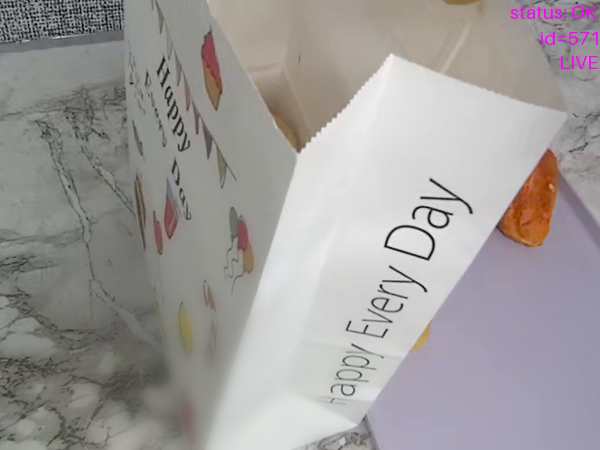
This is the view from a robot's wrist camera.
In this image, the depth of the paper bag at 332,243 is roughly 20.1 centimeters.
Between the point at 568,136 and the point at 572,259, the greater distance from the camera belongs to the point at 568,136.
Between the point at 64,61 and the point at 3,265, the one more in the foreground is the point at 3,265.
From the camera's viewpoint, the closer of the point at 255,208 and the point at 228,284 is the point at 255,208.
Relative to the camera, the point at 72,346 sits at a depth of 38.3 centimeters.
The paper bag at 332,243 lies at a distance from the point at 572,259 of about 37.2 centimeters.
